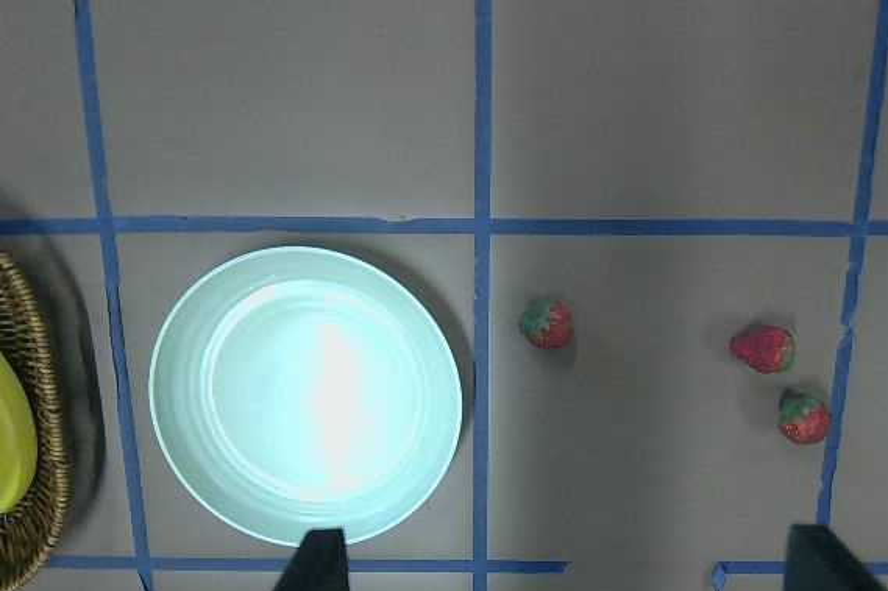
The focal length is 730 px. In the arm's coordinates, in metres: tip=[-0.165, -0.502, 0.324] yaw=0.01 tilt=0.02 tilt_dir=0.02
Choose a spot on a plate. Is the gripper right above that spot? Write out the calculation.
Plate: pixel (306, 389)
Where the gripper would land: (532, 336)
Gap right in the image ≈ -0.147 m
Gap up in the image ≈ -0.036 m
Image right, in the arm's axes = (cos(yaw), sin(yaw)) = (cos(0.01), sin(0.01)) = (1.000, 0.010)
Image up, in the arm's axes = (-sin(yaw), cos(yaw)) = (-0.010, 1.000)
Move = gap right × image right + gap up × image up = -0.147 × (1.000, 0.010) + (-0.036) × (-0.010, 1.000) = (-0.147, -0.037) m
Target = tip + move = (-0.165, -0.502) + (-0.147, -0.037) = (-0.312, -0.539) m
Length of the move = √((-0.147)² + (-0.037)²) = 0.152 m
Lined up (within 0.02 m)? 0.152 ≥ 0.02, so no
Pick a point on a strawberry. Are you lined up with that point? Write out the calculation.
Strawberry: pixel (547, 320)
Where the gripper would land: (532, 336)
Gap right in the image ≈ 0.009 m
Gap up in the image ≈ 0.010 m
Image right, in the arm's axes = (cos(yaw), sin(yaw)) = (cos(0.01), sin(0.01)) = (1.000, 0.010)
Image up, in the arm's axes = (-sin(yaw), cos(yaw)) = (-0.010, 1.000)
Move = gap right × image right + gap up × image up = 0.009 × (1.000, 0.010) + 0.010 × (-0.010, 1.000) = (0.009, 0.010) m
Target = tip + move = (-0.165, -0.502) + (0.009, 0.010) = (-0.156, -0.492) m
Length of the move = √(0.009² + 0.010²) = 0.013 m
Lined up (within 0.02 m)? 0.013 < 0.02, so yes
